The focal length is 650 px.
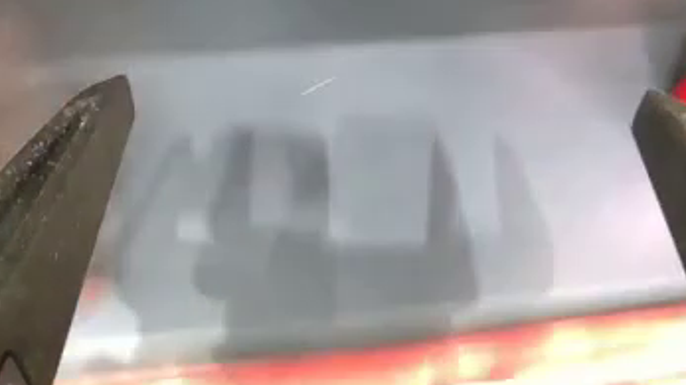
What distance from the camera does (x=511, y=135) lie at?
28.6 centimetres

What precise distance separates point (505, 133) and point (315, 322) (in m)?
0.118

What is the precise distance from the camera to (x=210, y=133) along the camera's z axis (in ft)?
0.887

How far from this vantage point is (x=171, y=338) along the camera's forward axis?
241mm

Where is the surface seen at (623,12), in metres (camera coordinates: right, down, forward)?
(0.140, -0.090, 0.316)

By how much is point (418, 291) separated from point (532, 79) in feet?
0.377

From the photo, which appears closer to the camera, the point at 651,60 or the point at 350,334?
the point at 350,334

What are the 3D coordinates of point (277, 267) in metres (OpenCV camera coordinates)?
(-0.026, 0.029, 0.254)

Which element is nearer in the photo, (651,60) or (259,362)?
(259,362)

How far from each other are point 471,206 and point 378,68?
2.95 inches

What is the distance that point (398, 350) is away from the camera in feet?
0.826

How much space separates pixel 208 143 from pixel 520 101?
141mm

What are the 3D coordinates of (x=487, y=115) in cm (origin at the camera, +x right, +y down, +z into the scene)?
(6.5, -3.5, 28.8)

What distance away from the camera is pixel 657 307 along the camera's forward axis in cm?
26.8

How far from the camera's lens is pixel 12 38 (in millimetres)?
277

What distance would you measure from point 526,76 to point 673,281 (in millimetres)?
108

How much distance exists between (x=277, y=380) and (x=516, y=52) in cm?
18.2

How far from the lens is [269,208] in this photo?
26.2 centimetres

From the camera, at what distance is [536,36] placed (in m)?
0.306

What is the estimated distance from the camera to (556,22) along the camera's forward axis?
31.0 cm
